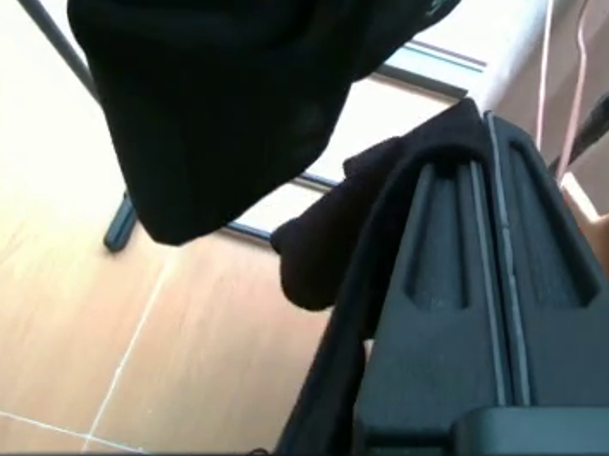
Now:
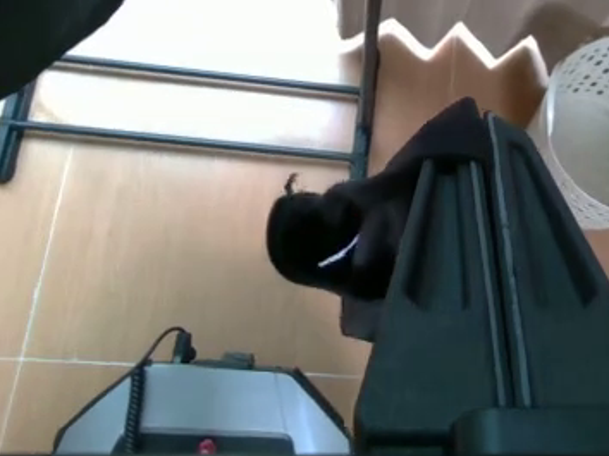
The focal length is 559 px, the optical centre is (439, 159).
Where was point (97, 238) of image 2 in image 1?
[188, 324]
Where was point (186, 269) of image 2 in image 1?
[265, 374]
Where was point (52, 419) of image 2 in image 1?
out of view
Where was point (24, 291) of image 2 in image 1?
[109, 365]
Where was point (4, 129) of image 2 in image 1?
[130, 201]
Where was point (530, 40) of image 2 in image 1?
out of view
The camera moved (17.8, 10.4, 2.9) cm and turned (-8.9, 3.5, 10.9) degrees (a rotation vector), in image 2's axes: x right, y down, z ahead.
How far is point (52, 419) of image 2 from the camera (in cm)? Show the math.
Match in image 1: out of view, so can't triangulate
Estimated depth ≈ 107.7 cm
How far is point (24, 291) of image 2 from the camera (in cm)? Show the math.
Match in image 1: (109, 365)
Lens distortion: too large to triangulate
Estimated depth ≈ 112.8 cm
